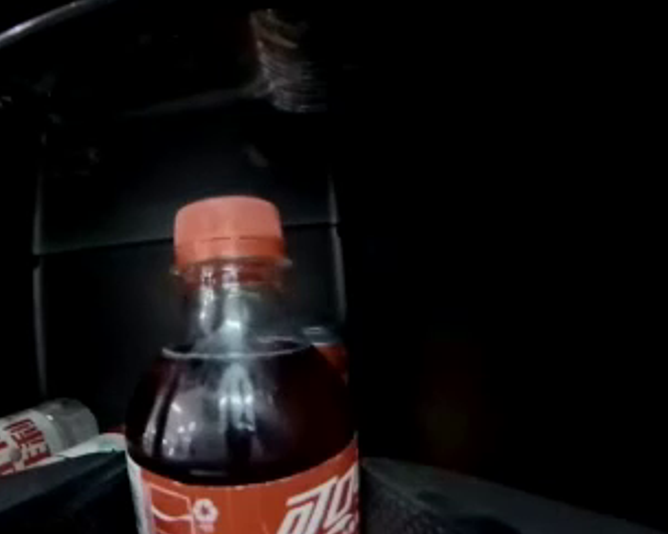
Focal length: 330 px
Quick one: the soda bottle located at (240,469) nearer the lens than the spot at (91,159)?
1. No 2. Yes
2.
Tell me how far into the scene the spot at (396,519) sits, measured from the camera.
1. 67 millimeters 2. 301 millimeters 3. 110 millimeters 4. 182 millimeters
1.
Could you tell me how far apart the spot at (91,159) and the soda bottle located at (240,469) really are?
1. 444 millimeters 2. 307 millimeters
2.
For this image, determine the depth of the spot at (412,484).
1. 69 millimeters 2. 135 millimeters
1.
Do you think the spot at (412,473) or the spot at (341,317) is closer to the camera?
1. the spot at (341,317) 2. the spot at (412,473)
2.
For this image, determine the depth of the spot at (157,372).
1. 135 millimeters 2. 69 millimeters
2.
depth from camera for the spot at (209,346)
1. 69 millimeters 2. 45 millimeters 3. 29 millimeters
1.
What is the direct line distance between the spot at (396,519) and the spot at (209,346)?
1. 61 millimeters 2. 40 millimeters
1.
